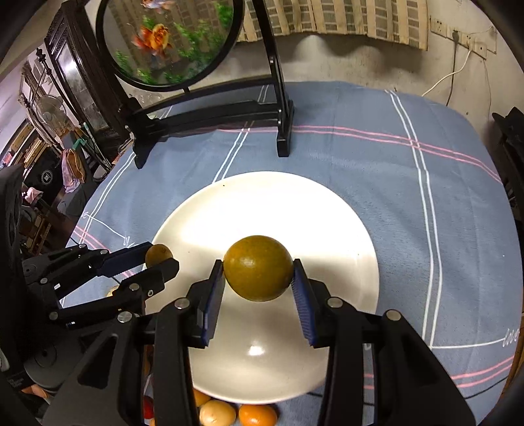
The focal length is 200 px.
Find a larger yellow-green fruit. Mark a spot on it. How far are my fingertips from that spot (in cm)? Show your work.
Where the fingertips would meet: pixel (261, 269), depth ≈ 12.9 cm
Larger yellow-green fruit: pixel (257, 263), depth ≈ 10.4 cm
Forward = object depth - fingertip depth = 10.4 - 12.9 = -2.5 cm
Right of the fingertips ≈ -0.2 cm
Down from the fingertips ≈ -1.0 cm
Straight-line distance = √(forward² + right² + down²) = √((-2.5)² + (-0.2)² + (-1.0)²) = 2.7 cm
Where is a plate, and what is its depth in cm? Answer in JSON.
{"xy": [259, 358], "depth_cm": 15.9}
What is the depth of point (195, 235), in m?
0.248
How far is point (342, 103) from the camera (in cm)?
32.8
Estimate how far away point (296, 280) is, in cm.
10.4
